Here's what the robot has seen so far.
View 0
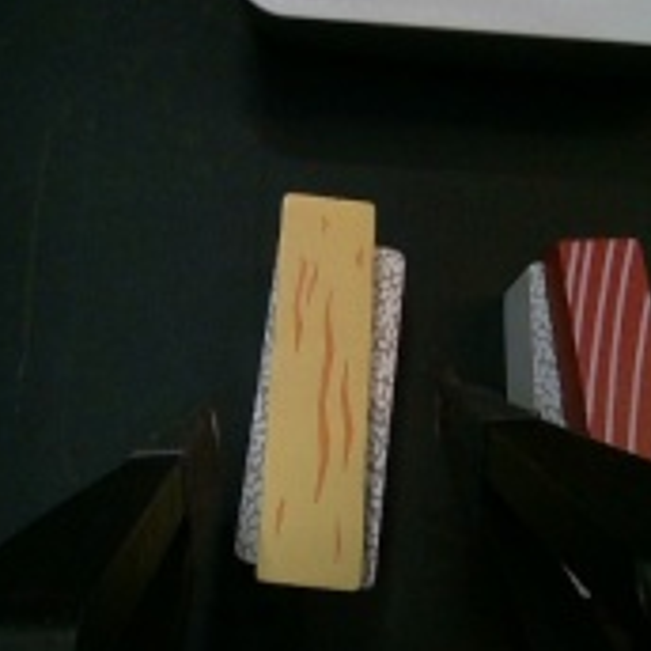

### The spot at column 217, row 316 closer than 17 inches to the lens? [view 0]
Yep

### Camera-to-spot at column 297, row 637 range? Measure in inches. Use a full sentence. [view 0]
The spot at column 297, row 637 has a depth from the camera of 6.2 inches.

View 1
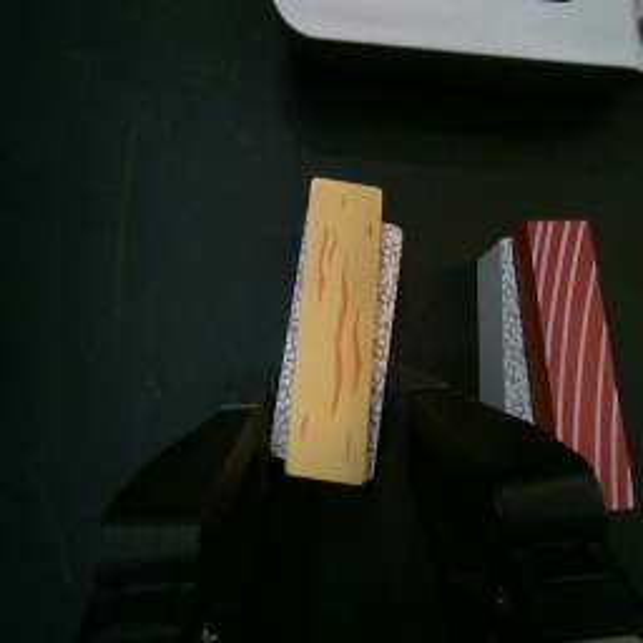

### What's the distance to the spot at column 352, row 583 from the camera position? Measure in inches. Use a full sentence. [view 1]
As far as I can tell, the spot at column 352, row 583 is 5.6 inches from the camera.

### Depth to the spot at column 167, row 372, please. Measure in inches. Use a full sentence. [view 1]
The estimated depth of the spot at column 167, row 372 from the camera is 5.8 inches.

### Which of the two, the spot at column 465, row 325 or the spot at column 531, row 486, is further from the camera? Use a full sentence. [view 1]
Of the spot at column 465, row 325 and the spot at column 531, row 486, the more distant from the viewpoint is the spot at column 465, row 325.

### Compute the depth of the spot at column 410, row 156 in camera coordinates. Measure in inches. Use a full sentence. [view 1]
Relative to the camera, the spot at column 410, row 156 sits at a depth of 6.5 inches.

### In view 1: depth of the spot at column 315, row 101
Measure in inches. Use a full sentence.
The estimated depth of the spot at column 315, row 101 from the camera is 6.5 inches.

